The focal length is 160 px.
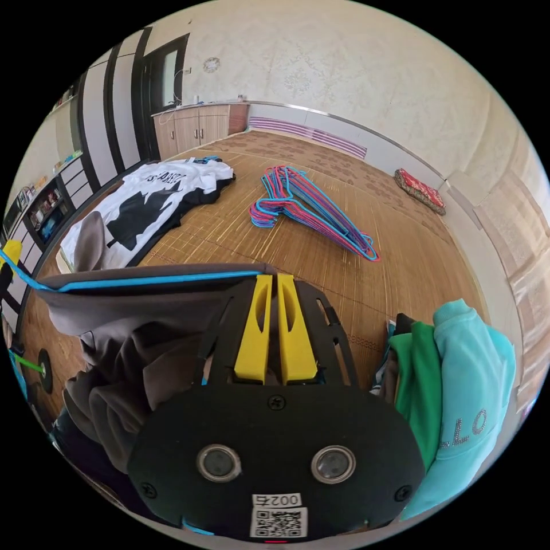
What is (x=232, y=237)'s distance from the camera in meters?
0.441

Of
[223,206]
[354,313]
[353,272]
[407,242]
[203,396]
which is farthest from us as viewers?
[407,242]

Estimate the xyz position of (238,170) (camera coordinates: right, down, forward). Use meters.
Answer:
(-0.203, -0.559, 0.722)

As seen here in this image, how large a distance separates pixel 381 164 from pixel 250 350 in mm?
2302

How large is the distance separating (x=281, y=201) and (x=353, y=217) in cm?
37.1

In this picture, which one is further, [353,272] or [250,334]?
[353,272]

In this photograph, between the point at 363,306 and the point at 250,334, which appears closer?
the point at 250,334

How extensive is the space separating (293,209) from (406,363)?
470 mm

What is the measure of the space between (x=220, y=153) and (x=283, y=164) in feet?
1.572

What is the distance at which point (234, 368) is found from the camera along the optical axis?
0.060 m

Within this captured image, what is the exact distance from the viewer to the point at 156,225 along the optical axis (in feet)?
1.312

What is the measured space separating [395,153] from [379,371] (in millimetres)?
2236

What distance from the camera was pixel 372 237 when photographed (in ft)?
1.881

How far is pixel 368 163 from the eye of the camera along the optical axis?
4.726ft

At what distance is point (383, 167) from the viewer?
4.631 feet

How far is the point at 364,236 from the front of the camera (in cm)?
43.3

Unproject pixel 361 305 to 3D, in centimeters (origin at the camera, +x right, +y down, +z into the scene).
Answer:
(22.4, 7.4, 39.1)

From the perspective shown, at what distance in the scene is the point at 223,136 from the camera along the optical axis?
1334 millimetres

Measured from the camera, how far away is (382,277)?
46.4 cm

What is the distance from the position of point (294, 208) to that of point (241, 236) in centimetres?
18.0

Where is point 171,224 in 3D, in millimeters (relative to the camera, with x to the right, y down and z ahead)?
(-330, -165, 422)

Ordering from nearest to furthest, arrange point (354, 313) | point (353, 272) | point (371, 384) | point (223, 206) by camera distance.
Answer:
point (371, 384) < point (354, 313) < point (353, 272) < point (223, 206)

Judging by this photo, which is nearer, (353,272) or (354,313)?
(354,313)
